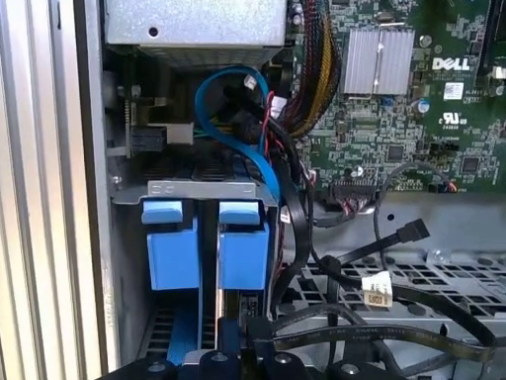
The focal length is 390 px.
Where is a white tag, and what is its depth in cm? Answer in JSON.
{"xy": [376, 286], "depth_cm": 18.4}
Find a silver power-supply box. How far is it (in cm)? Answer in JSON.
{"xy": [192, 19], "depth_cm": 13.3}
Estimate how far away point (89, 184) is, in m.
0.148
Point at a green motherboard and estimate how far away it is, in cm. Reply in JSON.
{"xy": [460, 116], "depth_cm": 28.0}
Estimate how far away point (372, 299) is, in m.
0.187
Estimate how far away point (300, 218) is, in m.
0.197
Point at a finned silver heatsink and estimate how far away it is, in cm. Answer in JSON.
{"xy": [379, 51], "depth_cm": 26.3}
